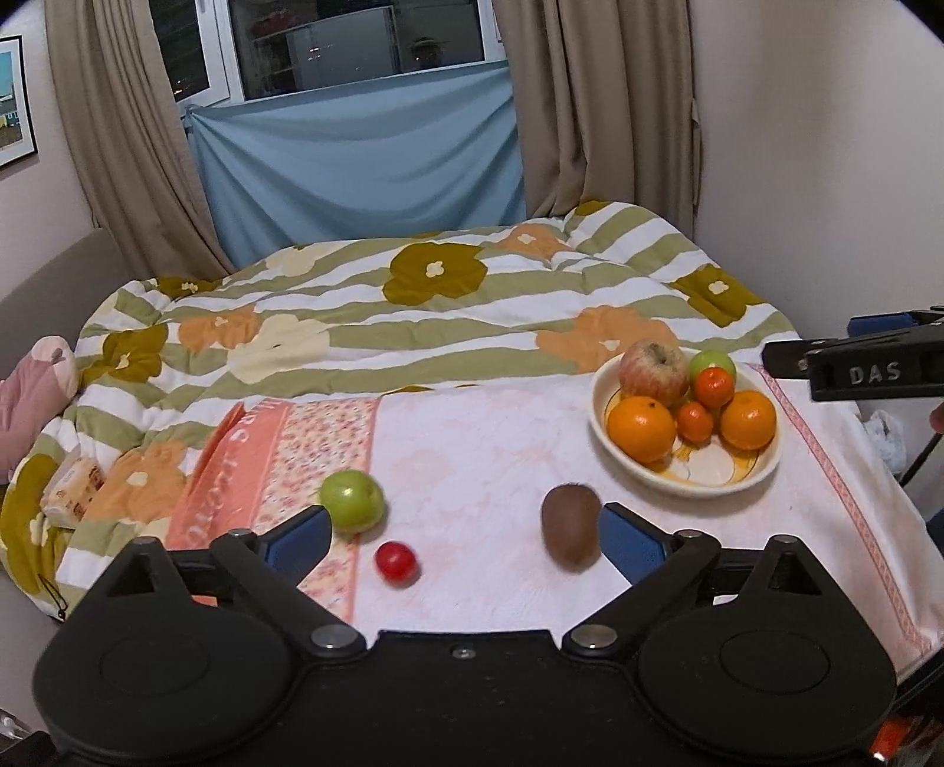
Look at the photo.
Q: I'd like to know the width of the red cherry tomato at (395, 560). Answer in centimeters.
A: 3.4 cm
